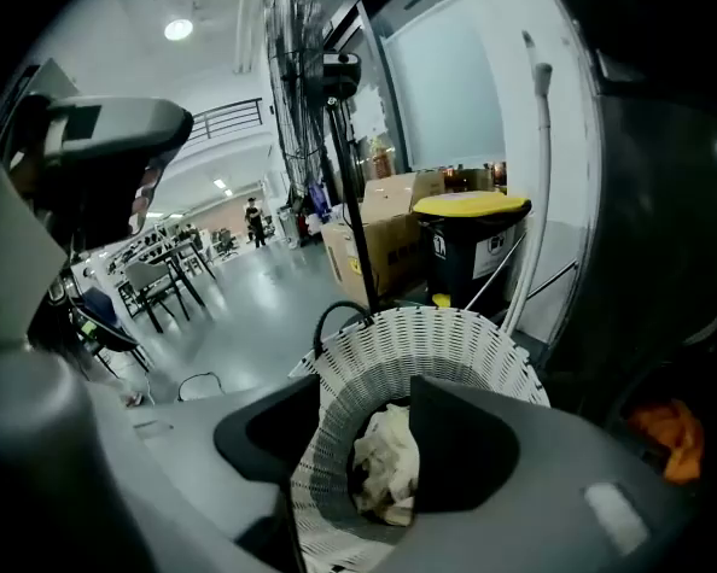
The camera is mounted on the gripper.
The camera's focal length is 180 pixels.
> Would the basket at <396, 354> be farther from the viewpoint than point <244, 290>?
No.
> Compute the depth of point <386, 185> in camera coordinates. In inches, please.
42.2in.
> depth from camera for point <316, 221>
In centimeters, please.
261.1cm.
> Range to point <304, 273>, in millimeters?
1868mm.
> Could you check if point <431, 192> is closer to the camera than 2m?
Yes.
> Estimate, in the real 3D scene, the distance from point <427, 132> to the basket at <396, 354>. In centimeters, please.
153.2cm.
